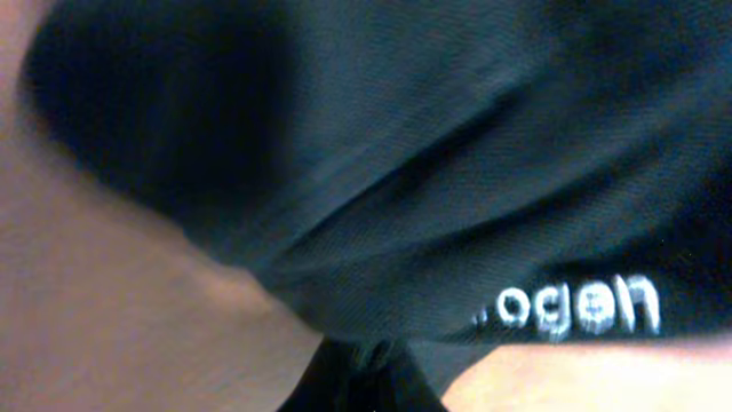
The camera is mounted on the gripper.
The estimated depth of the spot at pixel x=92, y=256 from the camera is 101 millimeters.
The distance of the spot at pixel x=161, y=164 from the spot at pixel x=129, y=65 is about 26 millimeters.
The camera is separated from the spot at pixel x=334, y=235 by 100 millimeters.
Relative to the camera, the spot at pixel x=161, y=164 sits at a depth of 98 millimeters.
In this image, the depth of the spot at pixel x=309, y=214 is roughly 100 millimeters.
